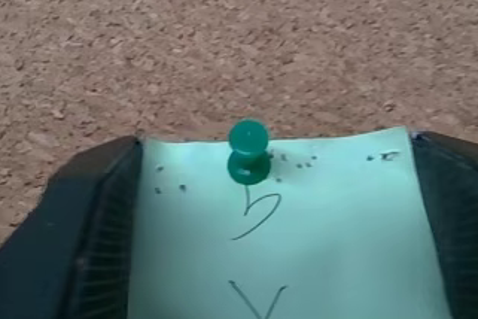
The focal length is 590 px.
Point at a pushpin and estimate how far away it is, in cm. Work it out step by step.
Location: (247, 164)
Opposite edges: (249, 119), (249, 184)
Span in pixels = 184 - 119 = 65 px
Real span ≈ 1.2 cm
Depth = focal length * real span / span in pixels = 590 * 1.2 / 65 = 10.9 cm
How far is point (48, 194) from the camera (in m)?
0.083
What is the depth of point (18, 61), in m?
0.122
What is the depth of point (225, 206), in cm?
10.2
